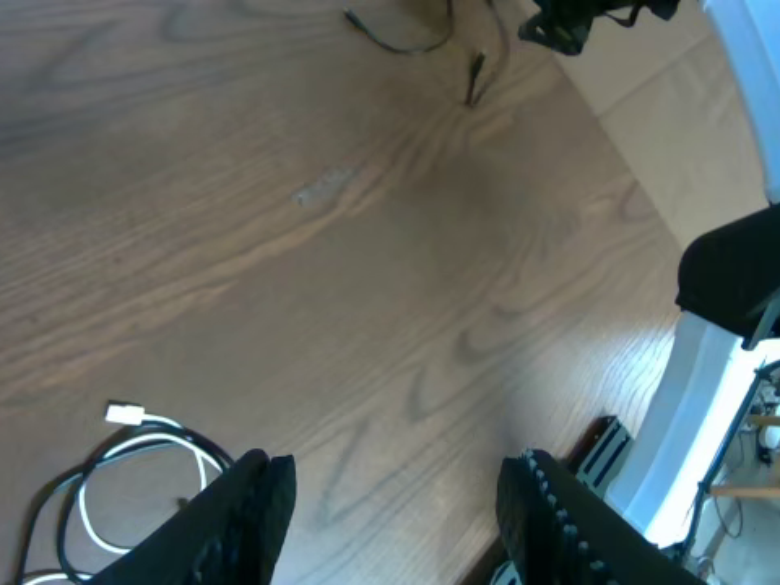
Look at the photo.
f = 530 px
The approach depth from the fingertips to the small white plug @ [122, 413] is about 27.1 cm.
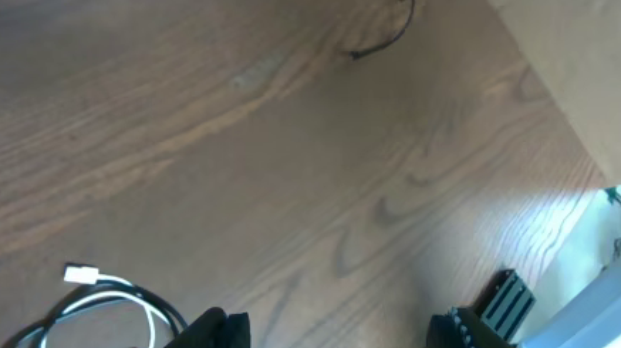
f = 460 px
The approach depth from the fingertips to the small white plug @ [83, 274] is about 26.6 cm.
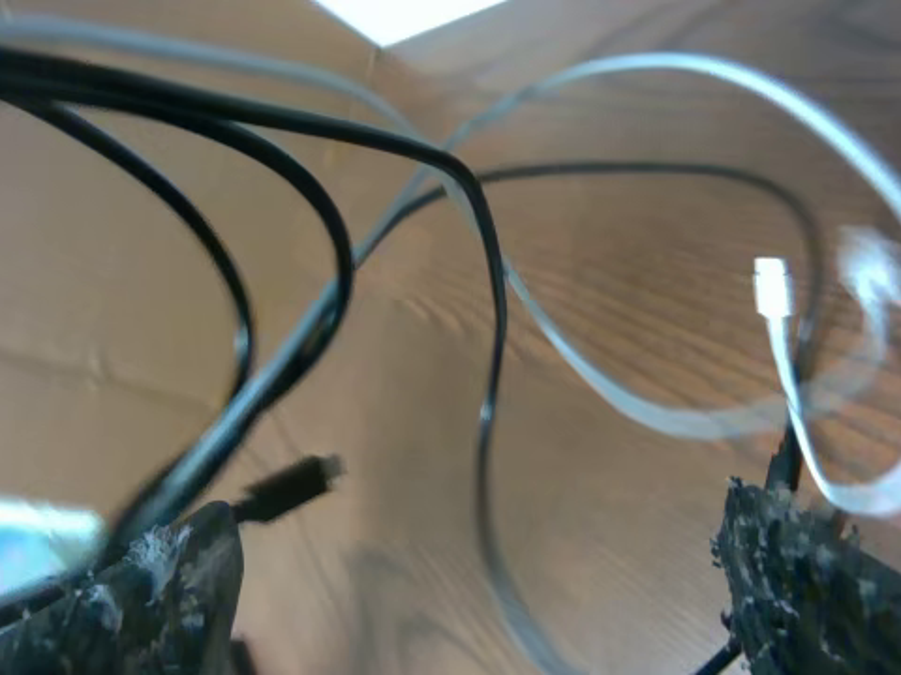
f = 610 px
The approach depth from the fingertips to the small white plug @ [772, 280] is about 22.7 cm.
